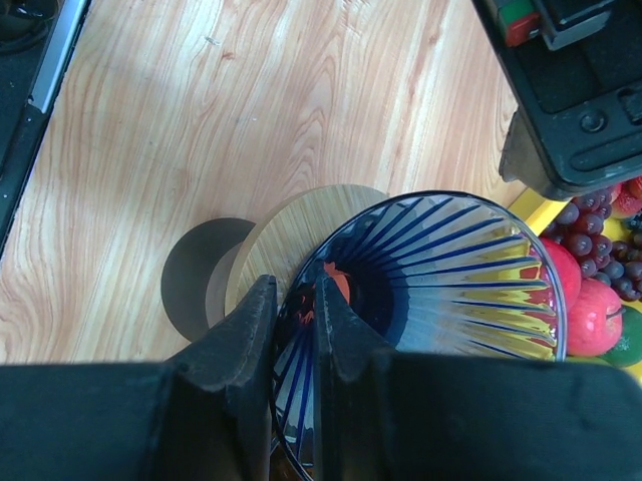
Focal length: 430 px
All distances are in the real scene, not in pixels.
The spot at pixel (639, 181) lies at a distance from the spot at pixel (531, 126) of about 19 inches.
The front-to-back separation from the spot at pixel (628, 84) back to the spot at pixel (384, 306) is 4 inches.
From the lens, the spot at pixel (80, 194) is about 10 inches away.
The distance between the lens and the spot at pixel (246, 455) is 3 inches.
